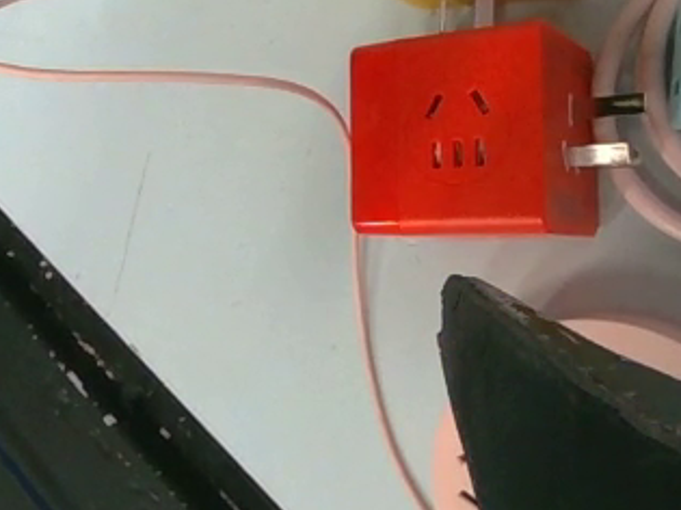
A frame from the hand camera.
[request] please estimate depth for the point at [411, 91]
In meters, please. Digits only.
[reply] 0.278
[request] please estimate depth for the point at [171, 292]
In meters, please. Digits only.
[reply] 0.396
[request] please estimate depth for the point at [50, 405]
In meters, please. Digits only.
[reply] 0.426
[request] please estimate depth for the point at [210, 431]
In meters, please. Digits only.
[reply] 0.386
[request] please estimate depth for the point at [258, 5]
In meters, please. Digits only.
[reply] 0.374
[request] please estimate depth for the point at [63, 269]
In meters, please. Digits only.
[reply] 0.425
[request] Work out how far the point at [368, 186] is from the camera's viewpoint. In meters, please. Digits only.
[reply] 0.285
